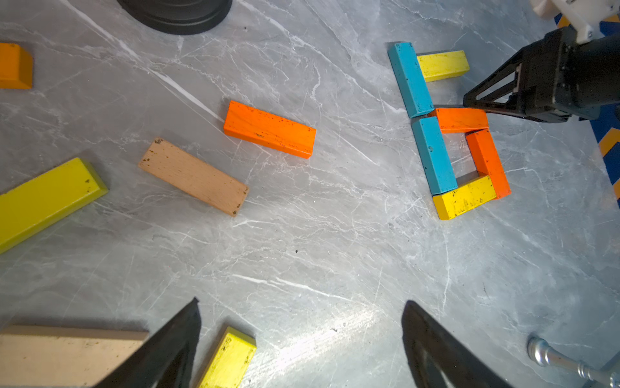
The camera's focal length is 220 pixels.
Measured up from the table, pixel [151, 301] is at 0 mm.
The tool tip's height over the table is 119 mm.
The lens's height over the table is 217 mm.
